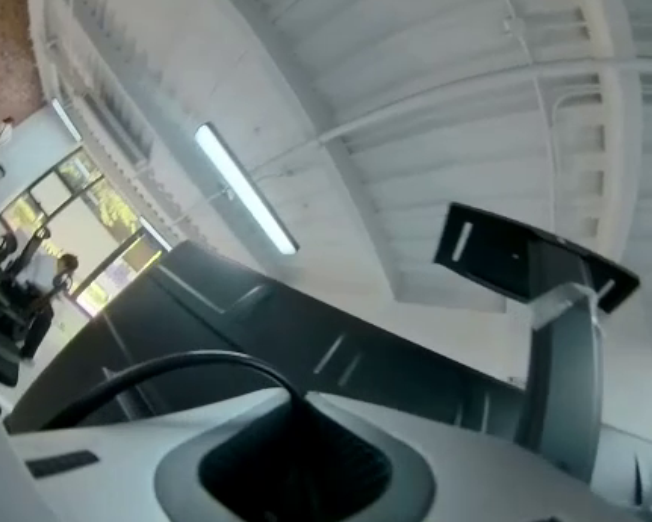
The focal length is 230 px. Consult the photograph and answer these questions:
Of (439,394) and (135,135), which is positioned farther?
(135,135)

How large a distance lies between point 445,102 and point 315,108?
2.296 ft

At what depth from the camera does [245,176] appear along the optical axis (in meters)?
1.463

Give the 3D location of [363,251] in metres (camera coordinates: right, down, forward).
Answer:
(0.336, -0.081, 2.021)

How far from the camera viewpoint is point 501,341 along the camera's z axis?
1.487 m

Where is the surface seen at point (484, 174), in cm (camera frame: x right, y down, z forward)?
(90.0, -48.5, 113.5)

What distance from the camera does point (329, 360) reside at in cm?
25.3

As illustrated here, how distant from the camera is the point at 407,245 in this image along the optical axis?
1783 mm

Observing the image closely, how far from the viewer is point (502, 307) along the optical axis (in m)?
1.608

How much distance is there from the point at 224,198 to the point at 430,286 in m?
2.256

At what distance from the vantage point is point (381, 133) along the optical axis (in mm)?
1263

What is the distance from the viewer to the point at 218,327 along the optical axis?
286 mm

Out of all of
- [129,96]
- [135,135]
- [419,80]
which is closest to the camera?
[419,80]

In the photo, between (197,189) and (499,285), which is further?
(197,189)

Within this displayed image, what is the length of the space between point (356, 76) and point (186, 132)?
1856mm

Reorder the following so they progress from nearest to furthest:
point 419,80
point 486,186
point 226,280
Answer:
1. point 226,280
2. point 419,80
3. point 486,186

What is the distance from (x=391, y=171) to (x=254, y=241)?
179.8 centimetres

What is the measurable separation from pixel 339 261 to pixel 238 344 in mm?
2034

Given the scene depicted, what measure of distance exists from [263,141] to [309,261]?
133.4 centimetres

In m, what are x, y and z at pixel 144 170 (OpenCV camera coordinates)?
(-2.725, -1.428, 2.738)

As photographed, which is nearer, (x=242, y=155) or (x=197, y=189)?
(x=242, y=155)

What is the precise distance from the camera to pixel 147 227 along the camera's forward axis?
13.124ft

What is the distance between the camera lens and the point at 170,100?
5.557 feet
